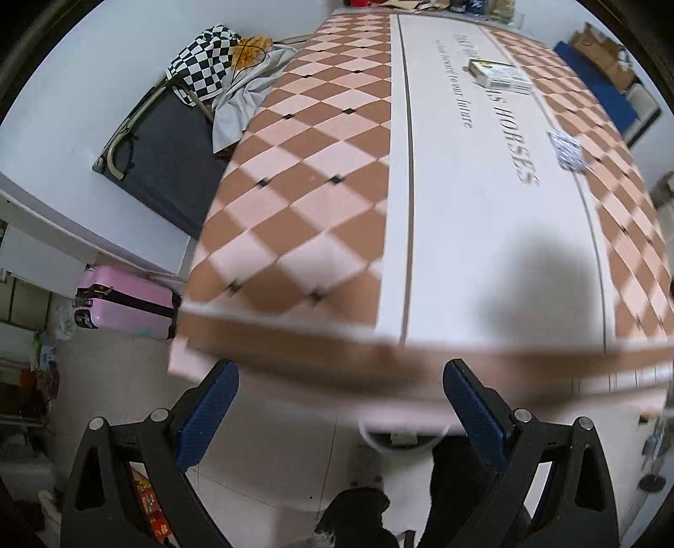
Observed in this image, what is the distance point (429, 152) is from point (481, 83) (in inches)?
7.96

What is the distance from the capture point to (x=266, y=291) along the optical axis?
0.667 feet

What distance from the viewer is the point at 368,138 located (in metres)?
0.23

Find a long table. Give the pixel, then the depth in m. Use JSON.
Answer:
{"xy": [319, 177], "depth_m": 0.228}

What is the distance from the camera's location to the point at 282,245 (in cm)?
21.3

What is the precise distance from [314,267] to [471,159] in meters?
0.19

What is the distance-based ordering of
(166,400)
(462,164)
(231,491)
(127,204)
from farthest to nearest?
(166,400) → (231,491) → (127,204) → (462,164)

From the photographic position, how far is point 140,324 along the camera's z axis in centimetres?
79.5

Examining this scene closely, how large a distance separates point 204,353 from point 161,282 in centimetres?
103.8

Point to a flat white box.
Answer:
(498, 76)

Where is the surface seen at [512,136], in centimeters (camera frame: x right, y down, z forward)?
(20.2, -16.7, 21.1)

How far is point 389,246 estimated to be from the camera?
0.650 feet

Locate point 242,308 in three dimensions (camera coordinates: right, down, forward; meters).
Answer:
(-0.078, 0.021, 0.203)

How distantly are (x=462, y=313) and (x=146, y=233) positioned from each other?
1.02 metres

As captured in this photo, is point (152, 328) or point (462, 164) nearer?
point (462, 164)

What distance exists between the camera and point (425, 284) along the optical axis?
18.5cm

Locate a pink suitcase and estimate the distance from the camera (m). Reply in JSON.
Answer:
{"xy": [126, 304], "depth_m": 0.723}

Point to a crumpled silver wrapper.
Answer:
[566,147]

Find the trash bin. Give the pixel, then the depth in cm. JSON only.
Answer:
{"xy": [396, 447], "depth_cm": 57.8}

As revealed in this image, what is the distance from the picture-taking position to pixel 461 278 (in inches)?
7.14

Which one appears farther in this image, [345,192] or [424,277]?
[345,192]

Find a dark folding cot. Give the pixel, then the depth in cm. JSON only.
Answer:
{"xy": [164, 155], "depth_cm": 63.1}

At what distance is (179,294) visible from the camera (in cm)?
104.1
